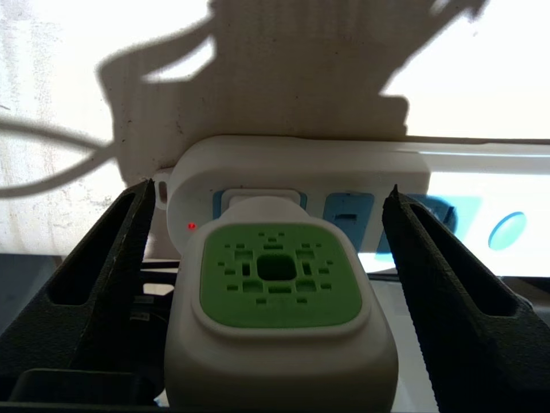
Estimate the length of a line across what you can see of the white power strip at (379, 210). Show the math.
Real size ≈ 5.4 cm
Opposite edges: (378, 271), (382, 141)
Apparent size = √((382 - 378)² + (271 - 141)²) = 130 px
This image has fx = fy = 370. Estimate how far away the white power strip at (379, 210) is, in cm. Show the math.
Depth = focal length · real size / apparent size = 370 · 5.4 / 130 = 15.4 cm
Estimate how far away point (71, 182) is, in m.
0.17
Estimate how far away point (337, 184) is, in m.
0.14
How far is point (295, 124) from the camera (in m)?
0.15
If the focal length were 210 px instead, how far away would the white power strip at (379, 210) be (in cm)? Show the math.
Depth = focal length · real size / apparent size = 210 · 5.4 / 130 = 8.7 cm
